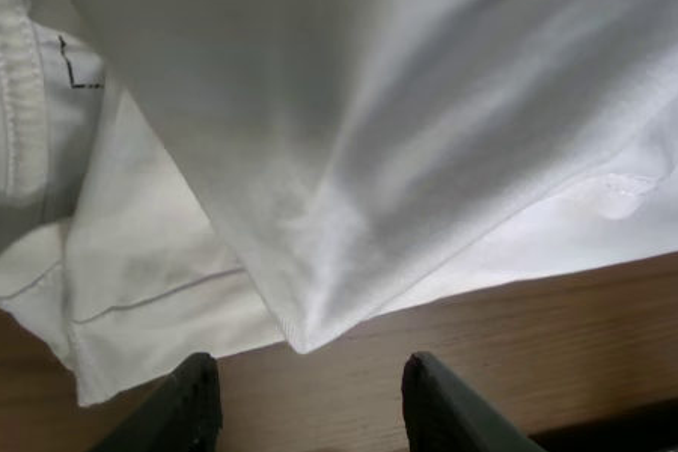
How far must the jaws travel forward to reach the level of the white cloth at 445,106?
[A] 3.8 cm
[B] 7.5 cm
A

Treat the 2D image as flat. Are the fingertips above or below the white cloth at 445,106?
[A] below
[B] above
A

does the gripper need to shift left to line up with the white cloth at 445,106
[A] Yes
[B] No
B

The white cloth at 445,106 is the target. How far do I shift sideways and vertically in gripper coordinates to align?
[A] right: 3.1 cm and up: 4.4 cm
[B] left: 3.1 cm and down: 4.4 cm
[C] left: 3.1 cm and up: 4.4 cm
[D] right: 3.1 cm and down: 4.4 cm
A

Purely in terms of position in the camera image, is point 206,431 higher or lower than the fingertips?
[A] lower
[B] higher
A

